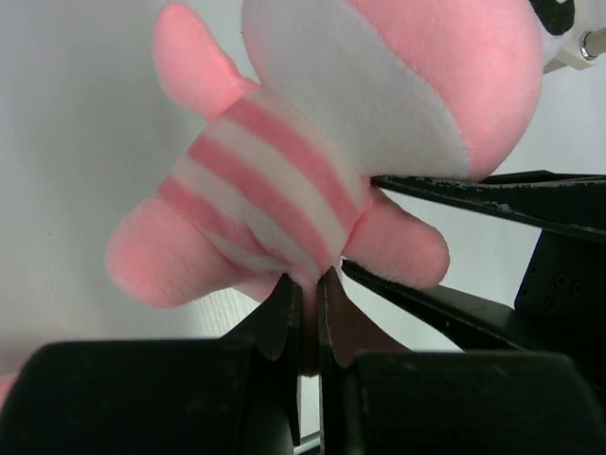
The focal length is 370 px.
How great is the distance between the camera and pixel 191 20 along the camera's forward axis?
0.125m

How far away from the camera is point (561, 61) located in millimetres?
410

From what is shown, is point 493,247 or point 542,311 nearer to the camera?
point 542,311

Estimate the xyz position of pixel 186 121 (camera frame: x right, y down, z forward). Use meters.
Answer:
(-0.109, -0.095, 0.331)

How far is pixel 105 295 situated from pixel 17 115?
0.526 ft

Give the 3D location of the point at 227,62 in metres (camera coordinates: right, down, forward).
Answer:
(-0.028, -0.058, 0.129)

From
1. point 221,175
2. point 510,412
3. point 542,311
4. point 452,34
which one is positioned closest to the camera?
point 510,412

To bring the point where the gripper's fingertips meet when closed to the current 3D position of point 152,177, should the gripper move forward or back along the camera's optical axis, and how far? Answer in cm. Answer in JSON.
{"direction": "forward", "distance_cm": 17.6}

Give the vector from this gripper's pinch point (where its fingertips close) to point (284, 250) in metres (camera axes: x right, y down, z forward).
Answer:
(-0.008, -0.012, -0.029)

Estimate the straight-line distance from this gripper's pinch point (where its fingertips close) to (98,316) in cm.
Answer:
25.5

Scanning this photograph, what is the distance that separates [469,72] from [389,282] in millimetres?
70

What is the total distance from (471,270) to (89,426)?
46.2 cm

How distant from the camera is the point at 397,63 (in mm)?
99

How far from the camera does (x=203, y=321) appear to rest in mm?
345

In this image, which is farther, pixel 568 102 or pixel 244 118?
pixel 568 102

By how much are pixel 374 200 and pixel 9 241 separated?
1.023 feet

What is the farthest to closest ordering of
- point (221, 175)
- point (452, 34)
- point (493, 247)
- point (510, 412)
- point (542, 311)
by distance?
1. point (493, 247)
2. point (542, 311)
3. point (221, 175)
4. point (452, 34)
5. point (510, 412)

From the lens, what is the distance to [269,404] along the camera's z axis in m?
0.052

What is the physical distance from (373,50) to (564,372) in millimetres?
92

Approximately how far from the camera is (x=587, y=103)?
0.488 meters

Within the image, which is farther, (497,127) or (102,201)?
(102,201)

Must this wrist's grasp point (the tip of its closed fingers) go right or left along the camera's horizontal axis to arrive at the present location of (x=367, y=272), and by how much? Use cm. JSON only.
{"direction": "right", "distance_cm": 2.1}

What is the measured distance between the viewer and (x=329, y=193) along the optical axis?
118mm

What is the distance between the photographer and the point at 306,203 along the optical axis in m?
0.116

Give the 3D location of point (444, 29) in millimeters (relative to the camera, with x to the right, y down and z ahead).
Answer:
(34, -50, 92)

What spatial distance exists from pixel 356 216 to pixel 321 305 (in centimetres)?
3.6

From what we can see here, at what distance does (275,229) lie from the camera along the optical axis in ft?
0.388
